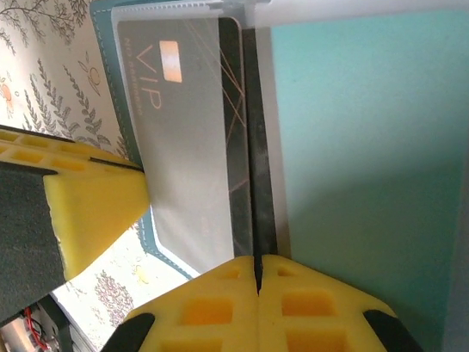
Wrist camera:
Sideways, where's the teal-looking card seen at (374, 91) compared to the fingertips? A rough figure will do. right: 2 centimeters
